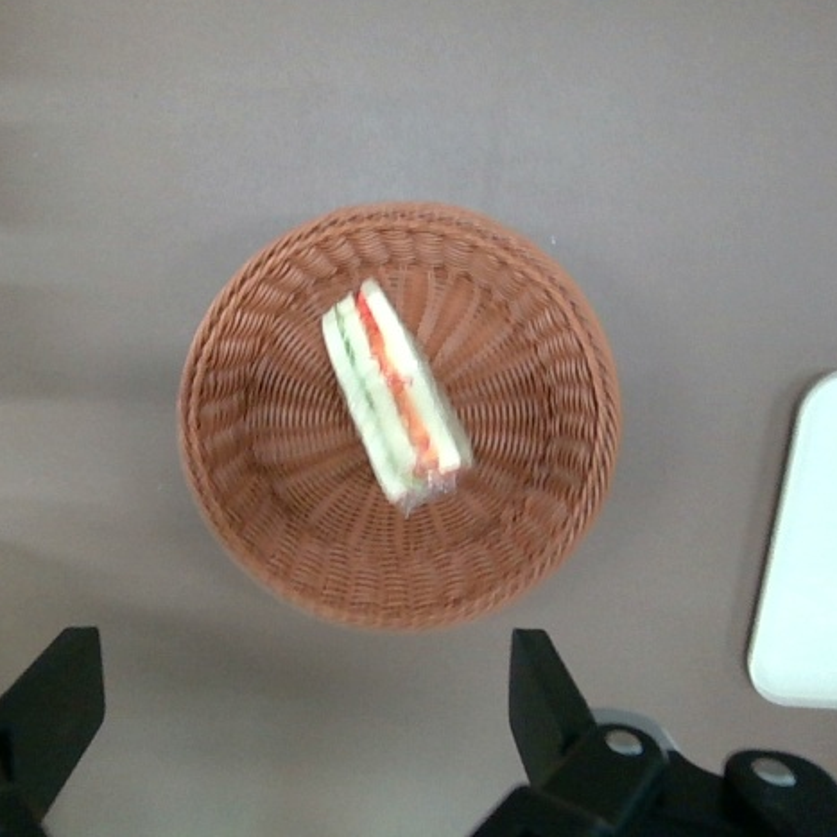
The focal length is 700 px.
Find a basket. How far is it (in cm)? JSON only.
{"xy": [269, 461], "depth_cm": 51.7}
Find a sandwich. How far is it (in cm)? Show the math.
Location: (395, 396)
Opposite edges: (349, 414), (431, 373)
Size in the image = √((431 - 349)² + (414 - 373)²) = 92 px
Physical size ≈ 5.5 cm
Depth = focal length × physical size / size in the image = 700 × 5.5 / 92 = 41.8 cm
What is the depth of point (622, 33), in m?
0.454
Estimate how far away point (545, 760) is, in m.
0.118
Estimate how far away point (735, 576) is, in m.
0.536
